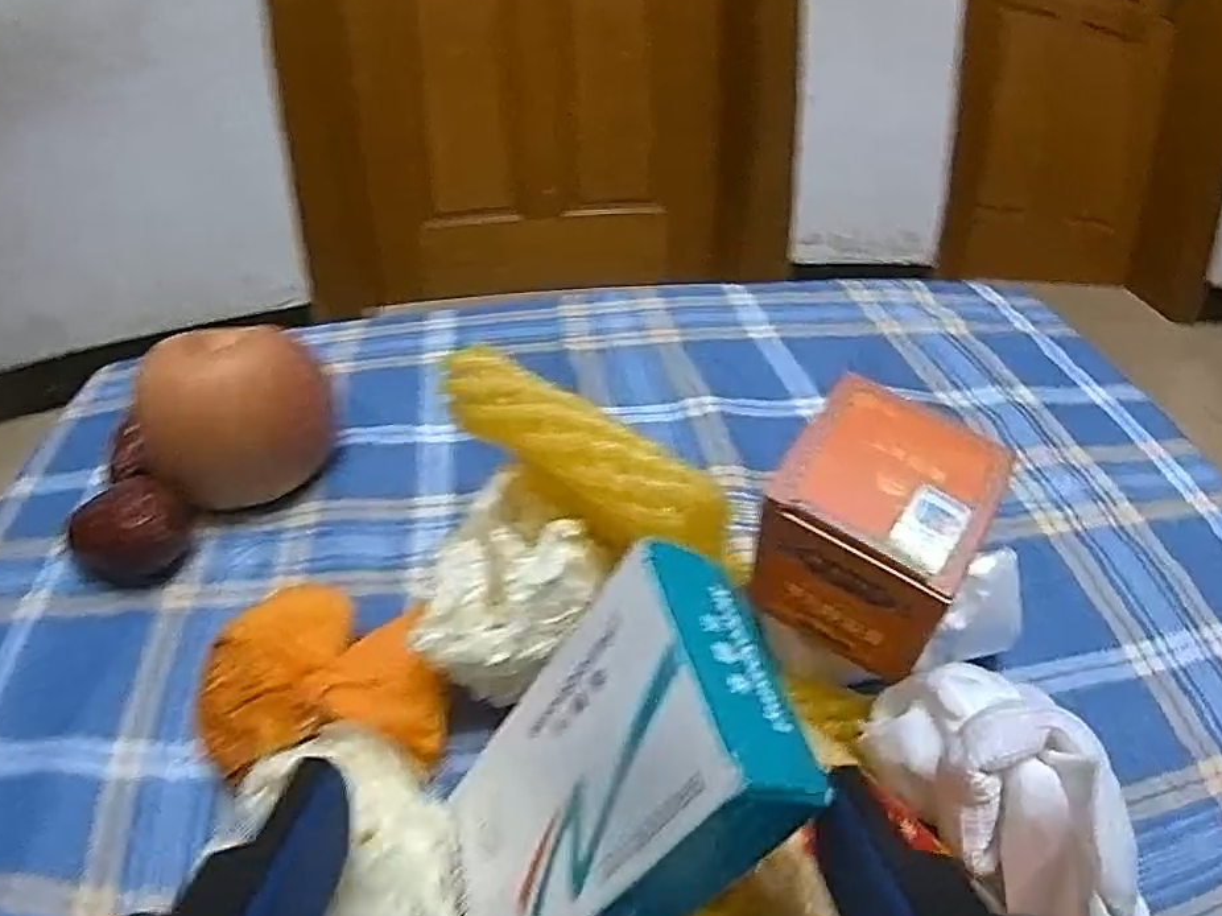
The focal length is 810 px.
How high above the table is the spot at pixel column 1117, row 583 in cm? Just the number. 0.0
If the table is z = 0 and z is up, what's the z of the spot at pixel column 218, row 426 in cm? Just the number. 4.0
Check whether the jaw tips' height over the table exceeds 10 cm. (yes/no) no
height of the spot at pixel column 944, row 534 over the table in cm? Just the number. 6.9
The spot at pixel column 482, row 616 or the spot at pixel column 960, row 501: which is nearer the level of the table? spot at pixel column 482, row 616
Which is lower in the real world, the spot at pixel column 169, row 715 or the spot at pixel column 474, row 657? spot at pixel column 169, row 715
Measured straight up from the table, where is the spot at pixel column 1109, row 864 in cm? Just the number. 5.8
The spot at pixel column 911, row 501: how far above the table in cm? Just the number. 7.1
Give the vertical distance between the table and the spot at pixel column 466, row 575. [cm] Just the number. 3.8
